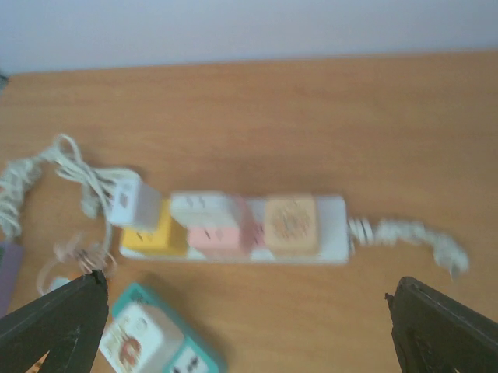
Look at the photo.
- Could you work out how far sideways the hand has to go to line up with the teal power strip? Round it.
- left: 0.06 meters
- Does the hand have to go higher or lower in its camera image to point at the teal power strip?
- down
- How much does the wrist need to advance for the fingertips to be even with the teal power strip? Round it.
- about 0.15 meters
